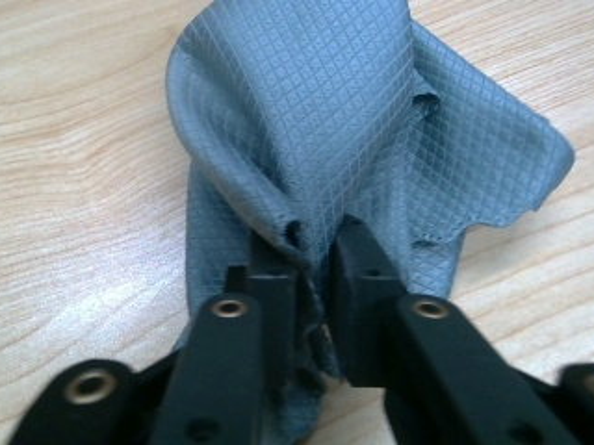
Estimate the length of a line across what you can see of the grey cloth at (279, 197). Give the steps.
Physical size ≈ 9.6 cm
Opposite edges: (188, 287), (438, 42)
Apparent size = √((438 - 188)² + (287 - 42)²) = 350 px
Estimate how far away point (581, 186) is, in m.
0.123
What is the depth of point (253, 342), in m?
0.062
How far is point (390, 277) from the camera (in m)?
0.074
